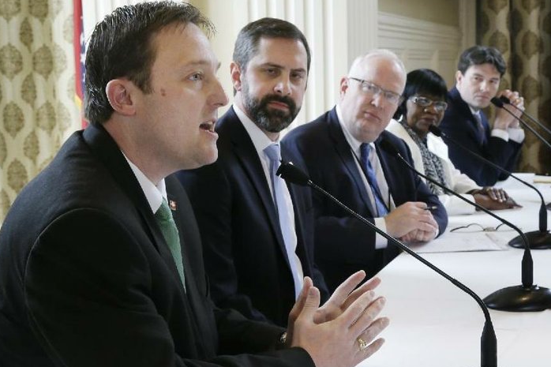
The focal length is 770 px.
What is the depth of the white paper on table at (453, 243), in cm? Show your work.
Opposite edges: (412, 248), (503, 244)
Actual size ~ 26.5 cm
Size in the image = sqrt((503 - 412)**2 + (248 - 244)**2) = 91 px
Distance from the camera = focal length * actual size / size in the image = 770 * 26.5 / 91 = 224.2 cm
